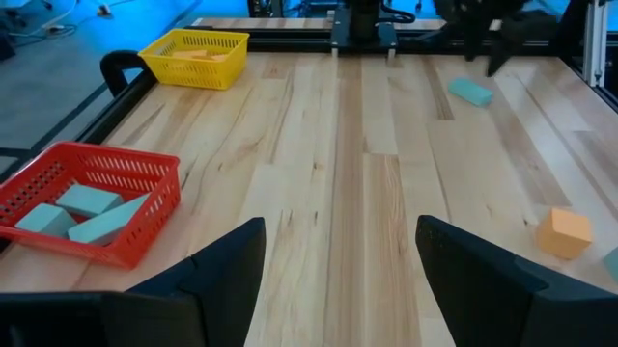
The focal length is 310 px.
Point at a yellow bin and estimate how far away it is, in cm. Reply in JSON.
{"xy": [194, 56], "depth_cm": 51.7}
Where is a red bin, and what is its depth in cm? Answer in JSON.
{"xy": [92, 201], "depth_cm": 33.0}
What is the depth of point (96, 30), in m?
2.884
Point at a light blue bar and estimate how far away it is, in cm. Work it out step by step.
Location: (471, 92)
Edges: (450, 81), (489, 101)
Span in the image = sqrt((489 - 450)**2 + (101 - 81)**2) = 44 px
Real span ~ 7.2 cm
Depth = focal length * real span / span in the image = 310 * 7.2 / 44 = 50.7 cm
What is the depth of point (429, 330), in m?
0.250
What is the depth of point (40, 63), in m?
2.459
